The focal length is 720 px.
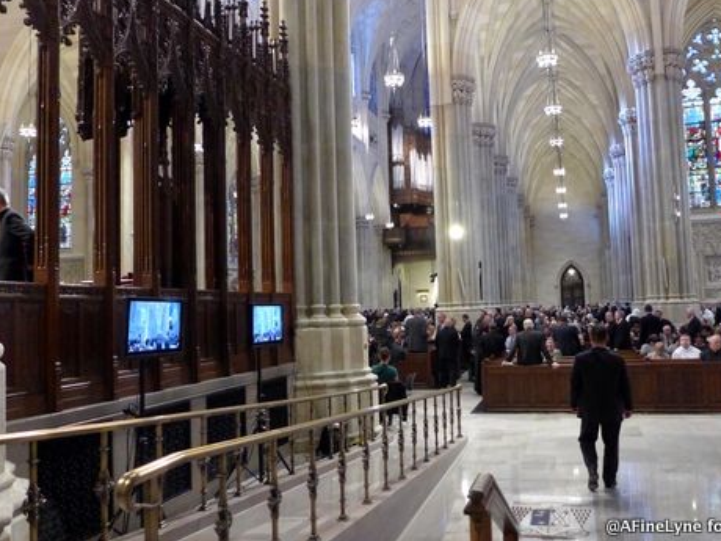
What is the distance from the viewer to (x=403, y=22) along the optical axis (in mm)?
34948

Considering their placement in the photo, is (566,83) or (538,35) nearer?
(538,35)

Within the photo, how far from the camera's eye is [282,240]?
32.2 ft

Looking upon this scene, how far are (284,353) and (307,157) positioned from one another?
271 centimetres

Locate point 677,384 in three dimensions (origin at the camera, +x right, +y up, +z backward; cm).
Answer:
(562, -203, -1248)

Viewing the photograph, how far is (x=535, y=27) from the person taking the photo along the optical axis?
35.6 metres

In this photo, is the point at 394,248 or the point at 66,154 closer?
the point at 66,154

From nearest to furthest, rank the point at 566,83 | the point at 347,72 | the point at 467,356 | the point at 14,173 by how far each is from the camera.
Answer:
the point at 347,72 < the point at 467,356 < the point at 14,173 < the point at 566,83

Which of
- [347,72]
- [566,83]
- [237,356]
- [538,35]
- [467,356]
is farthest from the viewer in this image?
[566,83]

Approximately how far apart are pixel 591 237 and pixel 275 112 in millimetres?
46816

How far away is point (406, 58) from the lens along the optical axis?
37.6 metres

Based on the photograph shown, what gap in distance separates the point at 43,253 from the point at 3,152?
54.4ft

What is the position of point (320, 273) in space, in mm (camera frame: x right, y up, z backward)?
(-540, -43, -9787)

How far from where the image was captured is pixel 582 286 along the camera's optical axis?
52.7 meters

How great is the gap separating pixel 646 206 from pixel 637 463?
1770 centimetres

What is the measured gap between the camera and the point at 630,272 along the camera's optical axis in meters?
37.2

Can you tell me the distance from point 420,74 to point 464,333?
79.4 feet

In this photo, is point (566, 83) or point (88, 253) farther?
point (566, 83)

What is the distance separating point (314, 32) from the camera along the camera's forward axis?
10.1 m

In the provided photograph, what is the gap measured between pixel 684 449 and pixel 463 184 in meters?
15.5

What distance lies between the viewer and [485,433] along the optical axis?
10.9 m

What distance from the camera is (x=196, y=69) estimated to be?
802 cm

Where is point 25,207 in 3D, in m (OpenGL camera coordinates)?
(-9.87, 1.85, -21.62)
